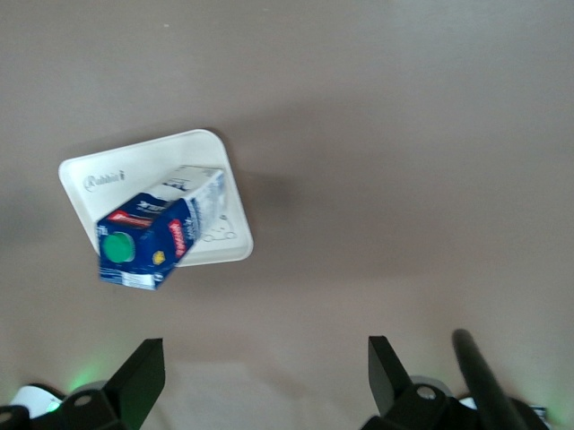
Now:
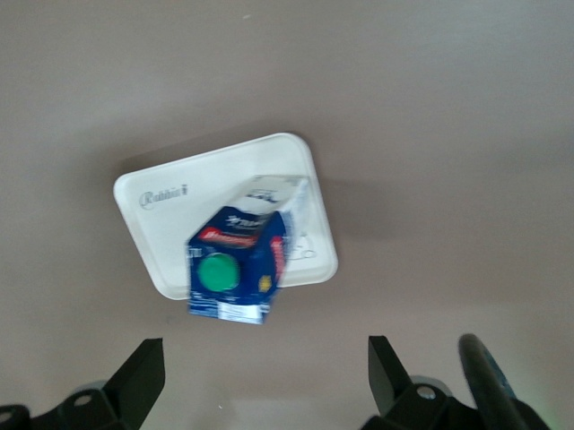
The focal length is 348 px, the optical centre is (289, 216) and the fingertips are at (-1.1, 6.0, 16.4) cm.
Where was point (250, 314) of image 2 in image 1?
[146, 282]
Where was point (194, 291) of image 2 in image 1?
[101, 262]
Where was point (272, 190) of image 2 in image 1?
[186, 179]
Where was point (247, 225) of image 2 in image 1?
[153, 209]
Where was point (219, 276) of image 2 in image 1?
[118, 250]
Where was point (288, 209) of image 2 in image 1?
[193, 196]
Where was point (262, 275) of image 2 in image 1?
[156, 250]
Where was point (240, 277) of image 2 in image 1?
[135, 251]
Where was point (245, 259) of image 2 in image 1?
[138, 238]
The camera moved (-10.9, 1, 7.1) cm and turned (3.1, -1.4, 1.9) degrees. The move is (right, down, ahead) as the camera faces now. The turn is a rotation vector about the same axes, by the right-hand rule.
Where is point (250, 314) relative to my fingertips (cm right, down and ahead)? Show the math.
In image 1: (146, 282)
Lens distortion: small
Corrected for the turn = (146, 282) rotated by (-3.1, 1.4, -1.9) degrees = (157, 306)
Parallax in x = 157 − 250 = -93 px
Pixels from centre = 157 − 289 = -132 px
Depth = (focal length × move right − pixels from centre × move ahead) / parallax = (348 × (-10.9) − (-132) × 7.1) / (-93) = (-3793.2 − (-937.2)) / (-93) = -2856 / (-93) = 30.7 cm
Right of the camera = (x − centre x) × depth / focal length = (250 − 289) × 30.7 / 348 = -3.4 cm
Down from the camera = (y − centre y) × depth / focal length = (314 − 216) × 30.7 / 348 = 8.6 cm
Offset = (right, down, depth) − fingertips = (-3.4, 8.6, 30.7) − (-1.1, 6.0, 16.4) = (-2.3, 2.6, 14.3) cm
Between the fingers? no
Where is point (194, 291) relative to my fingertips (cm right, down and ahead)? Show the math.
In image 1: (101, 262)
Lens distortion: small
Corrected for the turn = (101, 262) rotated by (-3.1, 1.4, -1.9) degrees = (112, 287)
Parallax in x = 112 − 194 = -82 px
Pixels from centre = 112 − 289 = -177 px
Depth = (focal length × move right − pixels from centre × move ahead) / parallax = (348 × (-10.9) − (-177) × 7.1) / (-82) = (-3793.2 − (-1256.7)) / (-82) = -2536.5 / (-82) = 30.9 cm
Right of the camera = (x − centre x) × depth / focal length = (194 − 289) × 30.9 / 348 = -8.4 cm
Down from the camera = (y − centre y) × depth / focal length = (291 − 216) × 30.9 / 348 = 6.7 cm
Offset = (right, down, depth) − fingertips = (-8.4, 6.7, 30.9) − (-1.1, 6.0, 16.4) = (-7.3, 0.7, 14.5) cm
Between the fingers? no
